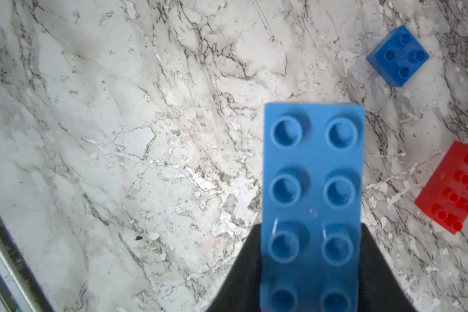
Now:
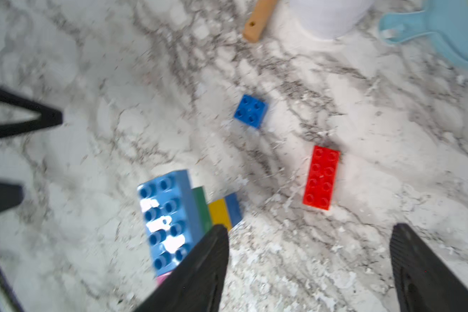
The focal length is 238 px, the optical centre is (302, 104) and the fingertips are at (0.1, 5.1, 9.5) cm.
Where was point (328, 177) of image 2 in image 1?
out of view
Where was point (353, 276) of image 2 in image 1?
[436, 303]
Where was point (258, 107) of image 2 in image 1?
[420, 58]
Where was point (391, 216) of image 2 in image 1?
out of view
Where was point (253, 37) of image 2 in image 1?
out of view
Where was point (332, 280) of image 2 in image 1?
[412, 299]
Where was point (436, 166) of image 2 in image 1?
out of view
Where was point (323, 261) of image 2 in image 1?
[411, 277]
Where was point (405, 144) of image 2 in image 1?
out of view
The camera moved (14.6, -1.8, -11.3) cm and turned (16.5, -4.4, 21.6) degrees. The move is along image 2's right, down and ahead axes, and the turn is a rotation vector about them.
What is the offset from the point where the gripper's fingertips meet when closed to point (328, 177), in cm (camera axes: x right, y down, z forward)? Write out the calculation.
Same point in image 1: out of view, so can't triangulate
Depth ≈ 27.3 cm
Right of the camera ≈ 3.0 cm
Down from the camera ≈ 7.8 cm
From the fingertips = (right, down, depth) − fingertips = (3.0, 7.8, 27.3) − (0.1, 5.1, 9.5) = (2.9, 2.7, 17.8) cm
Between the fingers? no
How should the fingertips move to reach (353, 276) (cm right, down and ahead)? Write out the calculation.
Same point in image 1: (436, 303)
Lens distortion: small
Corrected for the turn = (436, 303) rotated by (-16.5, 4.4, -21.6) degrees = (622, 374)
Parallax in x = 622 − 353 = 269 px
Pixels from centre = 622 − 302 = 320 px
Depth = (focal length × move right − pixels from centre × move ahead) / parallax = (238 × 14.6 − 320 × (-11.3)) / 269 = (3474.8 − (-3616)) / 269 = 7090.8 / 269 = 26.4 cm
Right of the camera ≈ 5.6 cm
Down from the camera ≈ 17.9 cm
From the fingertips = (right, down, depth) − fingertips = (5.6, 17.9, 26.4) − (0.1, 5.1, 9.5) = (5.5, 12.8, 16.9) cm
Between the fingers? no
